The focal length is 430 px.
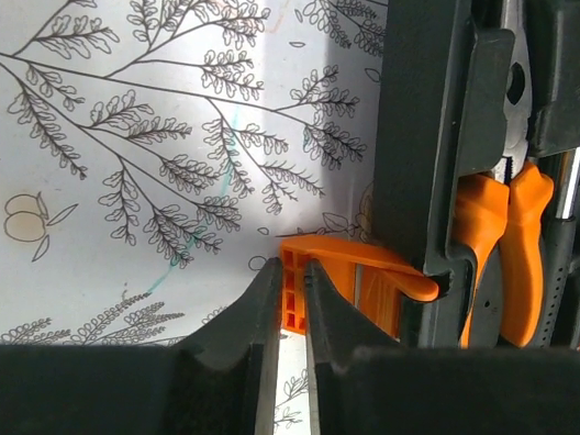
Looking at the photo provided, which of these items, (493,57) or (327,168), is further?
(327,168)

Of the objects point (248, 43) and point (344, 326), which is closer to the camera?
point (344, 326)

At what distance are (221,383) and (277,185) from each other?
100mm

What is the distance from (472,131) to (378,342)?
0.074 metres

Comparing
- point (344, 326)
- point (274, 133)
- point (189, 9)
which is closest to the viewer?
point (344, 326)

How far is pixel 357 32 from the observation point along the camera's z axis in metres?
0.135

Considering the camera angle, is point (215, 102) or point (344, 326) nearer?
point (344, 326)

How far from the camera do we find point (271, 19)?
123 mm

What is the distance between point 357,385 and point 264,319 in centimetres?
6.0

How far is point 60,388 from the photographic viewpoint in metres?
0.033

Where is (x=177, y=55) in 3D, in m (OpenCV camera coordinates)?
(-0.031, -0.044, 0.116)

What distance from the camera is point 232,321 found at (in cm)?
9.1

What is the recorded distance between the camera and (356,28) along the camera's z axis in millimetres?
134

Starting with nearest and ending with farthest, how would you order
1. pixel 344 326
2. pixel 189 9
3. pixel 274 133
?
pixel 344 326 < pixel 189 9 < pixel 274 133

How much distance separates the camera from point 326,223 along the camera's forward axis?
154 mm

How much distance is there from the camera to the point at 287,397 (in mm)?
174

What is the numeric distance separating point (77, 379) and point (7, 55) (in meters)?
0.099

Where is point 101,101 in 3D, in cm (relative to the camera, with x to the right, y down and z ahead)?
(-4.9, -3.0, 11.3)

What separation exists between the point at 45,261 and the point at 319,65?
9.9cm

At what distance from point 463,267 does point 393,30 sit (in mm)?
76

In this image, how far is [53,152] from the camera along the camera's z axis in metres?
0.112

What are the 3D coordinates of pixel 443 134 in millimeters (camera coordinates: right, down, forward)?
(42, -23, 116)

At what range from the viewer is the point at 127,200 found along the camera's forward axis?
12.4cm
